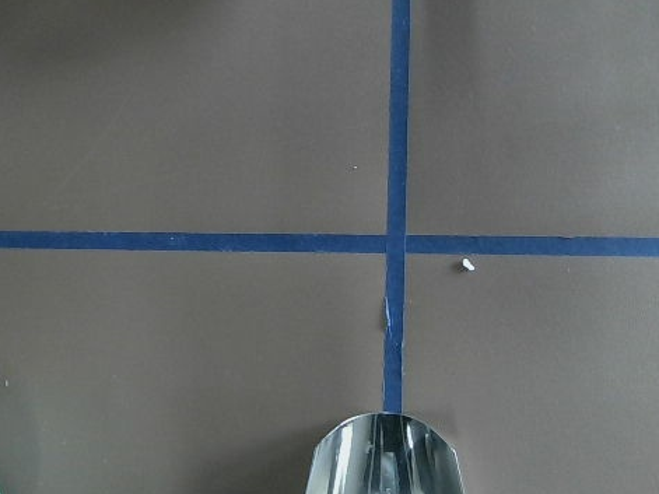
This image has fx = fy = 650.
For this image, determine the depth of the surface at column 249, row 129. Measure in inches. No need to be exact. Answer in a sentence.
=> From the lens, the surface at column 249, row 129 is about 14 in away.
I'd like the distance from the camera to the surface at column 403, row 87. Measure in inches. No need to be exact. Answer in a sentence.
=> The camera depth at the surface at column 403, row 87 is 14 in.
How far from the camera would you say the surface at column 403, row 49 is (inches)? No need to be exact. Answer in a sentence.
=> From the viewpoint of this photo, the surface at column 403, row 49 is 14 in away.
